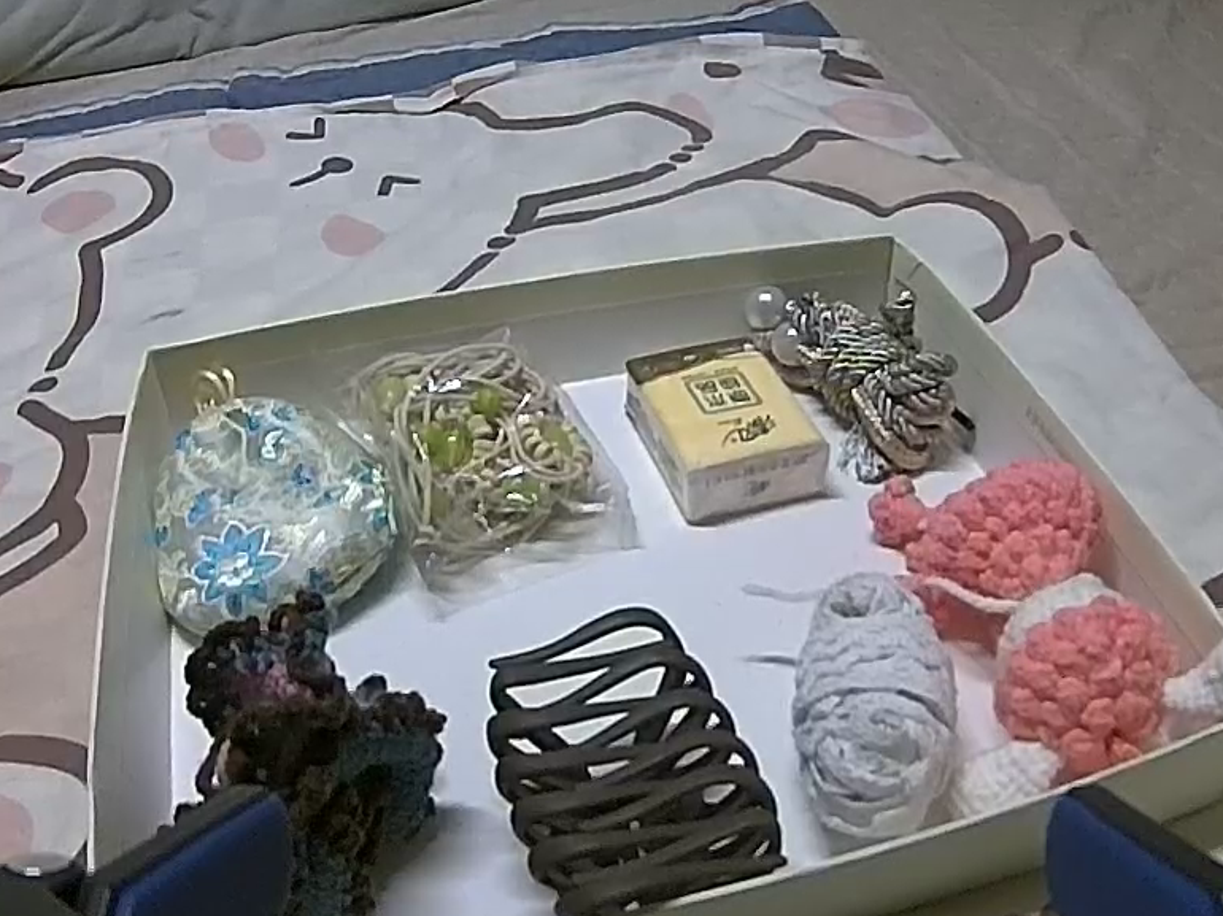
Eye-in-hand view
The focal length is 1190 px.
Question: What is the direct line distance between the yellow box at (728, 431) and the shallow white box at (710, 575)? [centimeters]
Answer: 5.3 cm.

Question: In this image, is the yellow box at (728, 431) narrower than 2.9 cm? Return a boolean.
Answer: False

